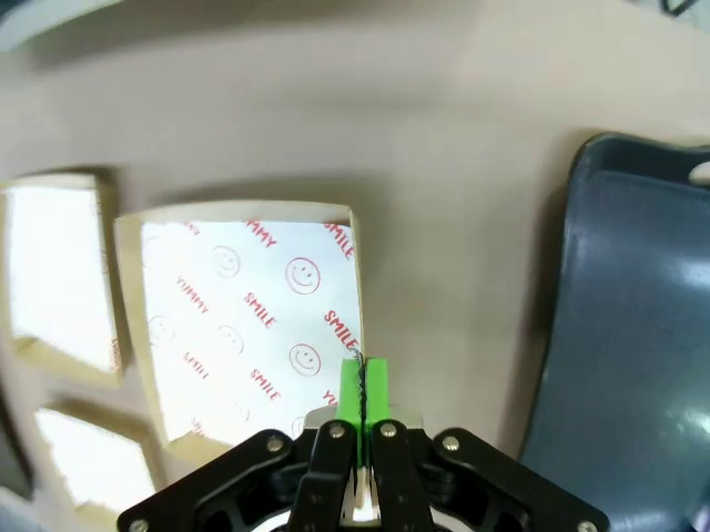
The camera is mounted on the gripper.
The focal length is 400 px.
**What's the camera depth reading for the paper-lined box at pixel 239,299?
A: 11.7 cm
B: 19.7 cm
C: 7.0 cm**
B

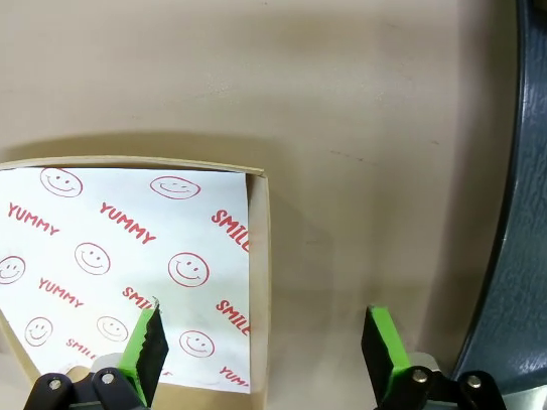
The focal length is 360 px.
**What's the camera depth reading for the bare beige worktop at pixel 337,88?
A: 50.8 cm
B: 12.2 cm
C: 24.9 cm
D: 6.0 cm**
B

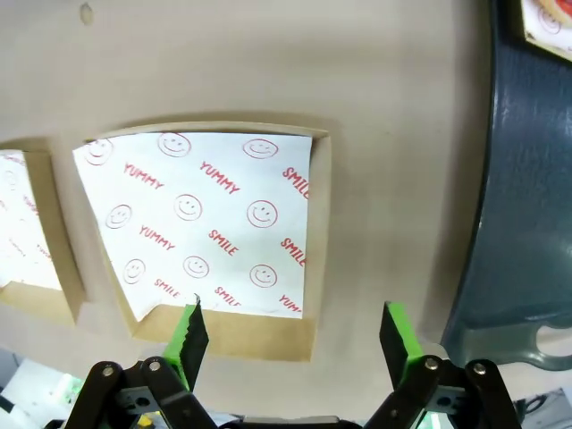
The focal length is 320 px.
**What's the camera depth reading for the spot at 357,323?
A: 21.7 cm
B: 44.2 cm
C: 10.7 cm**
A

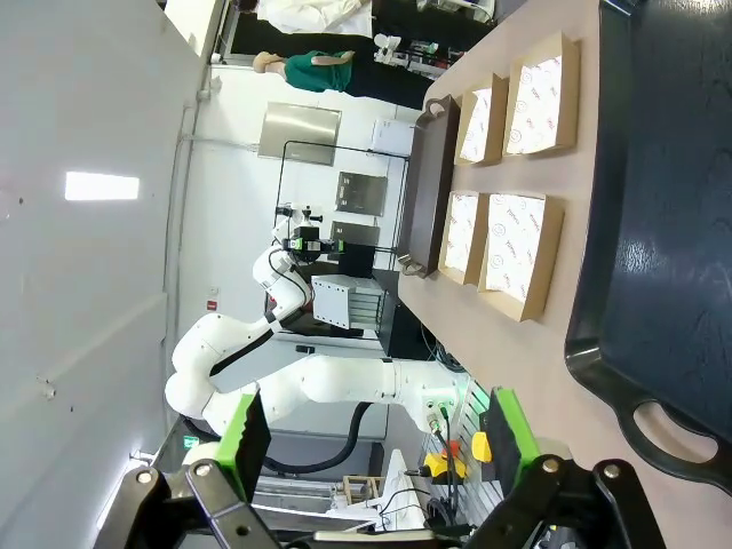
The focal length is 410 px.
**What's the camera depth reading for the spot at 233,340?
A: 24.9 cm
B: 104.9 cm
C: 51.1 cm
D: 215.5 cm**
B

